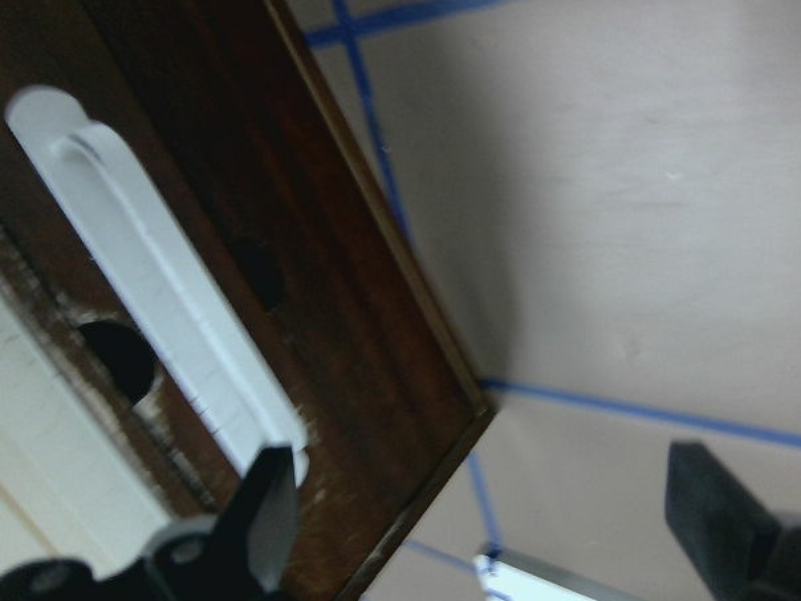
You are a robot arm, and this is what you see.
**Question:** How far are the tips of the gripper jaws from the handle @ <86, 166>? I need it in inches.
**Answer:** Approximately 7 in.

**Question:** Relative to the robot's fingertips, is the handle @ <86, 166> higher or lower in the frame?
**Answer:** Higher.

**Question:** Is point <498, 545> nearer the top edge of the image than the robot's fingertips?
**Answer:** No.

